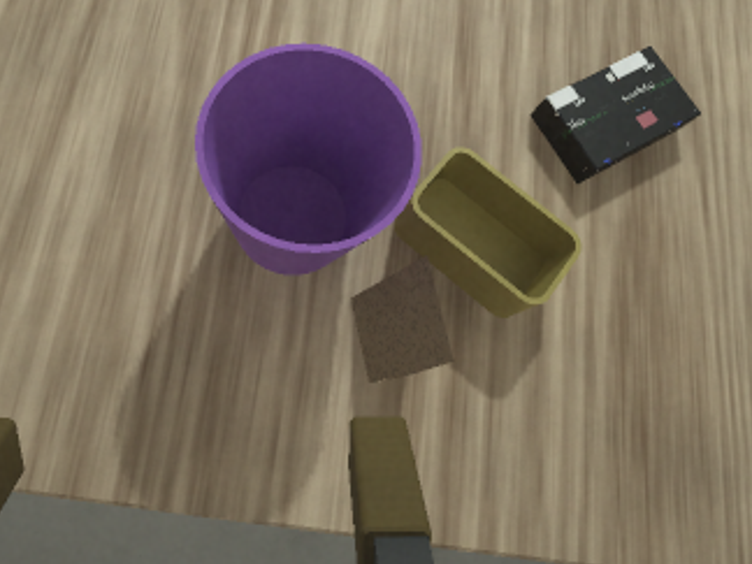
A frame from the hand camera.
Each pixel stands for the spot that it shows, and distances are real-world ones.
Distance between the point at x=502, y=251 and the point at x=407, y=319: 9.1 centimeters
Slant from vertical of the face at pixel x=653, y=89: 90 degrees
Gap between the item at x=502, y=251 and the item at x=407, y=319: 2.7 centimeters
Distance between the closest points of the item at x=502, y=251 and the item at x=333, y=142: 1.8 centimeters
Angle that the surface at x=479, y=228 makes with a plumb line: 90 degrees
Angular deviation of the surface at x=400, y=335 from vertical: 15 degrees
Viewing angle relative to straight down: 17 degrees
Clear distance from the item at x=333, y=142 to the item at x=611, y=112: 11.8 centimeters
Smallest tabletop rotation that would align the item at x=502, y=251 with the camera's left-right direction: 38 degrees
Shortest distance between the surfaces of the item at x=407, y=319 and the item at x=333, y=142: 2.1 centimeters
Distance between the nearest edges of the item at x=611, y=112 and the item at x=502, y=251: 4.7 centimeters
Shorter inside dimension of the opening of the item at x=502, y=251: 4.0 centimeters
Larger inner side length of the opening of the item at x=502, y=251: 7.5 centimeters
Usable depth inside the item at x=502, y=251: 3.6 centimeters
